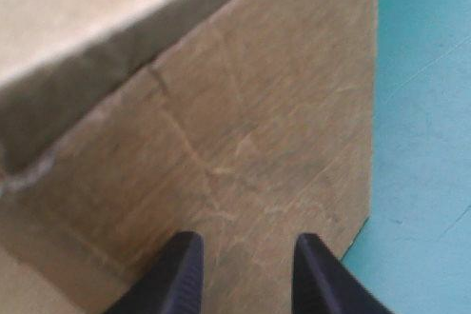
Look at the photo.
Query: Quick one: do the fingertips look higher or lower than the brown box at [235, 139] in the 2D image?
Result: Lower.
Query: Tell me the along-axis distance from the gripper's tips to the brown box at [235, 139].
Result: 10 mm forward.
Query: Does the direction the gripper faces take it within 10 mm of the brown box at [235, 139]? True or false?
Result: false
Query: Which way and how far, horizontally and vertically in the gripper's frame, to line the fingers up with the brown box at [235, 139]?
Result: 3 mm left, 32 mm up.
